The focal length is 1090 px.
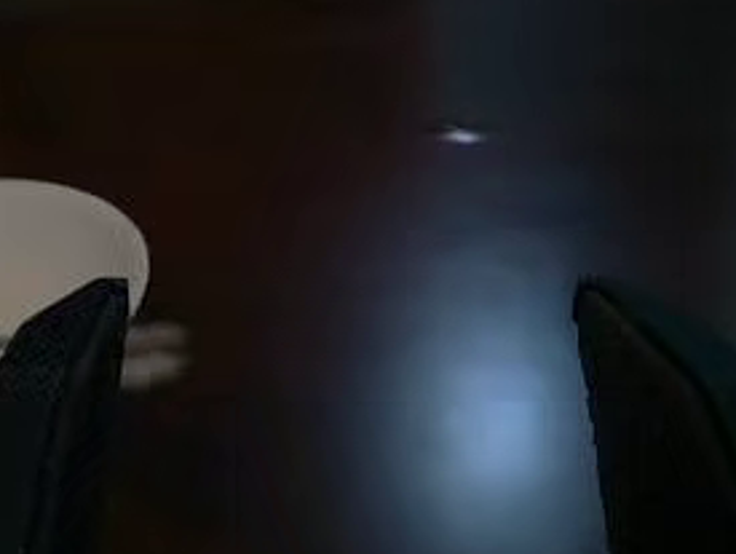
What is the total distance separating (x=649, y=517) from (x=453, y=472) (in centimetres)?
21.4

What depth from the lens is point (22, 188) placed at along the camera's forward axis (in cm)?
38.3

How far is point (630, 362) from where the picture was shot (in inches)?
3.86

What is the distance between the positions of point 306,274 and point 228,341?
0.046 m

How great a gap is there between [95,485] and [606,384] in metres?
0.047

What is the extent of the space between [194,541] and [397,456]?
0.202ft

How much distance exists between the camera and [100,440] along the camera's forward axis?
0.090 m

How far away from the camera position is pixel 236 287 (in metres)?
0.392

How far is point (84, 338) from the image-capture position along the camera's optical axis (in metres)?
0.091

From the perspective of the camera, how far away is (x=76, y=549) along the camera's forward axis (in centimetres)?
8.0

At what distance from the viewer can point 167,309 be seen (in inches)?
15.01

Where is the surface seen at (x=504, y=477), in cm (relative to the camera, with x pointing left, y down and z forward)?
(-3.6, 5.3, 30.4)

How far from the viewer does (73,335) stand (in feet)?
0.300

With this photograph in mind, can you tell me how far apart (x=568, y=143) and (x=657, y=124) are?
39 mm

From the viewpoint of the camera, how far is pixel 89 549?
8.7cm

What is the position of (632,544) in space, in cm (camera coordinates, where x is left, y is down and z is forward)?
(-2.2, 2.2, 9.8)

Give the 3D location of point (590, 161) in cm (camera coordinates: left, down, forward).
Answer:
(-8.9, -4.7, 45.1)

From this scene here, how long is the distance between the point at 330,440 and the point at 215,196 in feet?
0.531
